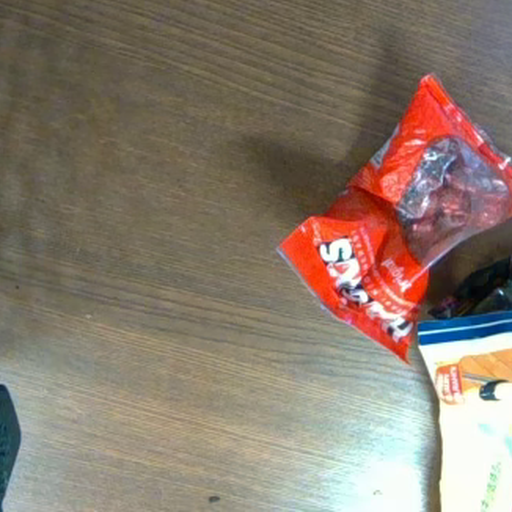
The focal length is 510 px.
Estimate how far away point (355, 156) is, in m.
0.337
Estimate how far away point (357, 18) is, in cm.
32.5
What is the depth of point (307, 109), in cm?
33.2
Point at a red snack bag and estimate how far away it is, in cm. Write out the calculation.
Position in the image: (438, 187)
Edge pixels: (334, 312), (486, 135)
Apparent size = sqrt((486 - 334)^2 + (312 - 135)^2) = 233 px
Real size: about 14.1 cm
Distance = focal length * real size / apparent size = 510 * 14.1 / 233 = 30.9 cm
